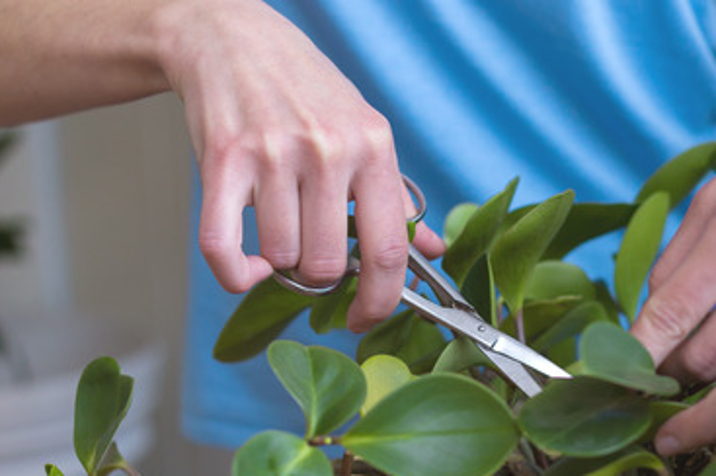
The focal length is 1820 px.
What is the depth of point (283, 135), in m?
0.814
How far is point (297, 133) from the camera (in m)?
0.813
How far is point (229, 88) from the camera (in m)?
0.837
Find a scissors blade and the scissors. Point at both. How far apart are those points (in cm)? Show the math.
Scissors blade: at (488, 342), depth ≈ 79.5 cm
Scissors: at (445, 313), depth ≈ 80.6 cm
Offset across the image ≈ 2.4 cm
Depth offset = 80.6 − 79.5 = 1.1 cm
Total distance = √(offset across the image² + depth offset²) = √(2.4² + 1.1²) = 2.6 cm
